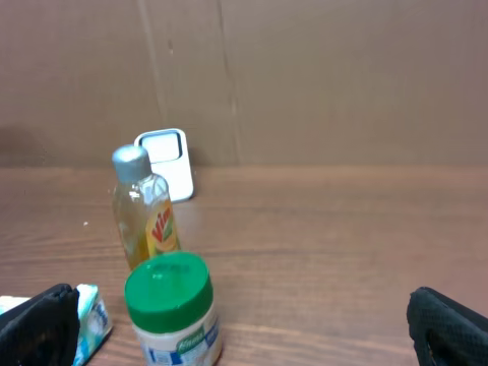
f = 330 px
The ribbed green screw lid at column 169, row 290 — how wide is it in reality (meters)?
approx. 0.061 meters
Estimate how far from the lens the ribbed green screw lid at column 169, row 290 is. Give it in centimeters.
approx. 24.3 centimeters
